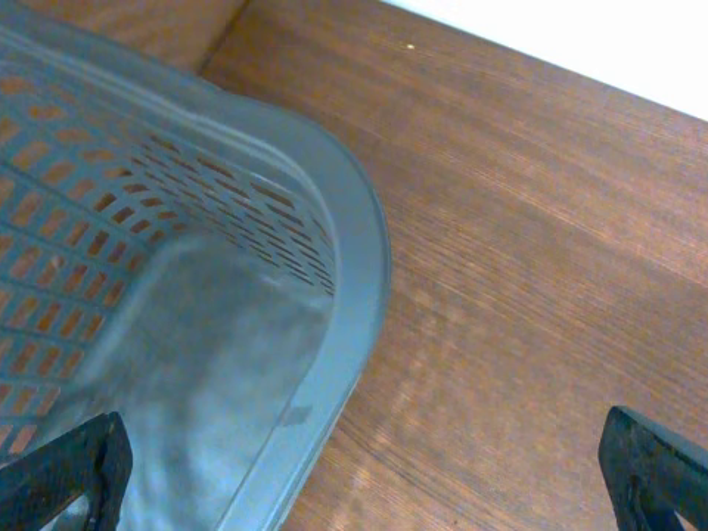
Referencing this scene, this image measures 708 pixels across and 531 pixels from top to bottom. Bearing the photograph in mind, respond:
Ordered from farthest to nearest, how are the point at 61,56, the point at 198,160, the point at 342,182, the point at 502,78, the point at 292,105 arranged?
the point at 292,105, the point at 502,78, the point at 198,160, the point at 61,56, the point at 342,182

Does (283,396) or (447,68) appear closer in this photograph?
(283,396)

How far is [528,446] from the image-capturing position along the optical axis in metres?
0.391

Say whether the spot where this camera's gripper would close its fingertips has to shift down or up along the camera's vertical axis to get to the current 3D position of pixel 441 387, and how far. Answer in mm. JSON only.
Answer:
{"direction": "down", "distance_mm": 72}

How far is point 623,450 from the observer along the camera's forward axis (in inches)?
3.33

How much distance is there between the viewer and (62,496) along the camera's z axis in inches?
3.05

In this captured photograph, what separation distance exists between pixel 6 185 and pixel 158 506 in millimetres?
279

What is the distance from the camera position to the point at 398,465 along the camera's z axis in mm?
406

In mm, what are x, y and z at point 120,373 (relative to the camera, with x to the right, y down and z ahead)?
(-215, 100, 446)

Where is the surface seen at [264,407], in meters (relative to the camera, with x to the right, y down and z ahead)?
(-0.076, 0.122, 0.412)

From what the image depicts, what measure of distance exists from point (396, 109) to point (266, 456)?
16.47 inches

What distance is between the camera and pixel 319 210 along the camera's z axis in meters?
0.172

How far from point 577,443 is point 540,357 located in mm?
74

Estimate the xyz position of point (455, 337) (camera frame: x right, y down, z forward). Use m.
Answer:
(0.091, 0.064, 0.426)

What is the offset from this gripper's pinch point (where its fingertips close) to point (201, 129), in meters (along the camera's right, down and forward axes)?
(-0.063, -0.088, 0.098)

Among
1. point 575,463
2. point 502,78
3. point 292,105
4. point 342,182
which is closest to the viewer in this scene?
point 342,182

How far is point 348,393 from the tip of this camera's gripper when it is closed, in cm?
5.9

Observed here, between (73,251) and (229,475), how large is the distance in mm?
222

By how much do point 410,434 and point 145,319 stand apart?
266 mm

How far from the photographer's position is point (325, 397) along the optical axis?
0.151m

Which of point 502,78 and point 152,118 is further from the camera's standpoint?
point 502,78

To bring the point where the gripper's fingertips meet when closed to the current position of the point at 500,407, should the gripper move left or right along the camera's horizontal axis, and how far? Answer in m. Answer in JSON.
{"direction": "right", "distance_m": 0.123}

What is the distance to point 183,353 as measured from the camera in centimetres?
43.9

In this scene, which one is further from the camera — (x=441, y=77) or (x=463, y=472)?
(x=441, y=77)

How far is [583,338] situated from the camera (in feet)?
1.327

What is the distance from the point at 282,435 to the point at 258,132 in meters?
0.109

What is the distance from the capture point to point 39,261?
1.194ft
